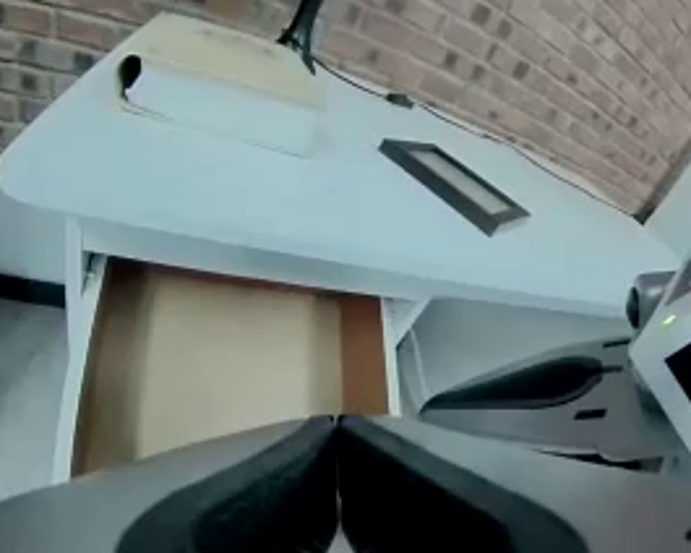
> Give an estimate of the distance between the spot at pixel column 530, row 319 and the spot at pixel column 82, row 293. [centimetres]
~85.0 cm
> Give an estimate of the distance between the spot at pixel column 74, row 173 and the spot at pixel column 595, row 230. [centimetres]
~70.9 cm
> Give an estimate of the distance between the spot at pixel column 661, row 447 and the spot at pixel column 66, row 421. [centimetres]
~34.2 cm
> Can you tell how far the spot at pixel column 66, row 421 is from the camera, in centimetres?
~24.8 cm
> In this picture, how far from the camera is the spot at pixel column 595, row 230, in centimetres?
~60.4 cm
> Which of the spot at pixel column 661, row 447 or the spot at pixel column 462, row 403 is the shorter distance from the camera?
the spot at pixel column 661, row 447
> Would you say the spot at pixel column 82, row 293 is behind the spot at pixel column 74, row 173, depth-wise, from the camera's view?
yes
